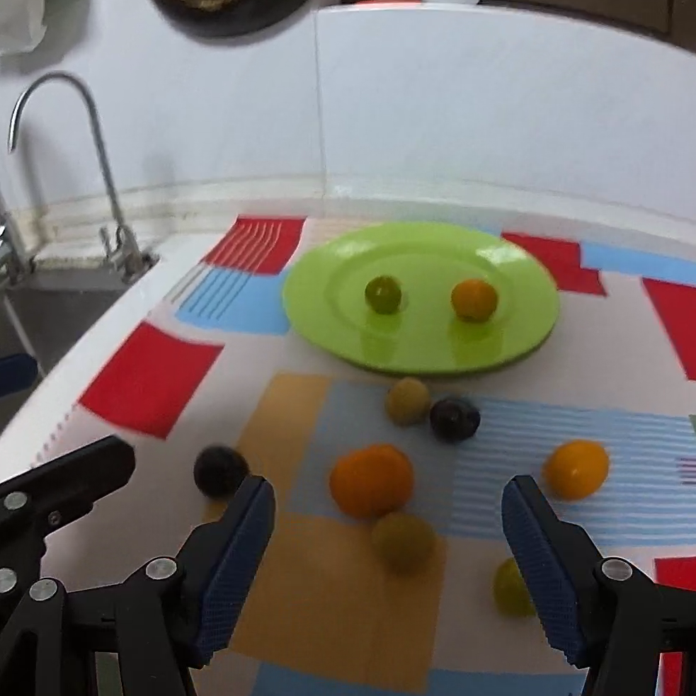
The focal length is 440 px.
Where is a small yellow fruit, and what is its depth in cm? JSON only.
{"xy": [403, 540], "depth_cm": 17.6}
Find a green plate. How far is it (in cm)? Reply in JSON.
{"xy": [423, 339], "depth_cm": 30.7}
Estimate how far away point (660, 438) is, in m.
0.239
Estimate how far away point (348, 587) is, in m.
0.181
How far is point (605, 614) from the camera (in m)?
0.064
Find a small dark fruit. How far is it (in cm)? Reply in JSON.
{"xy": [222, 470], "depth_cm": 20.4}
